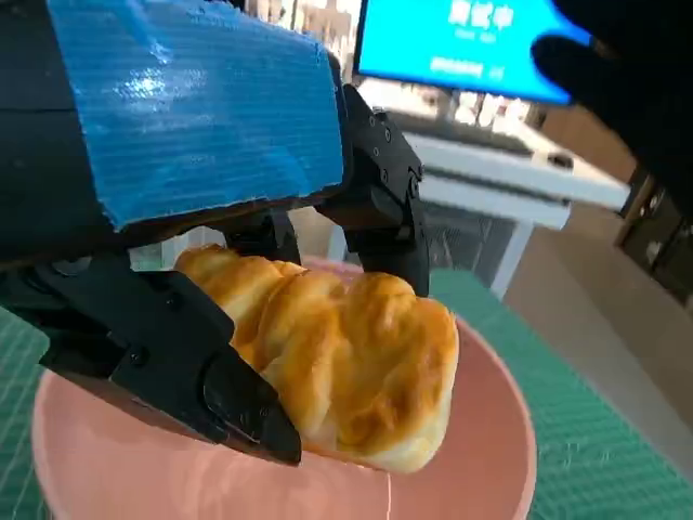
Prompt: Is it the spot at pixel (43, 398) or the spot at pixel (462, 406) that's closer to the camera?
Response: The spot at pixel (43, 398).

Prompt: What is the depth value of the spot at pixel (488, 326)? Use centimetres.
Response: Approximately 41.1 centimetres.

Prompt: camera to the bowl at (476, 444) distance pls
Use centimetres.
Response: Approximately 19.5 centimetres.

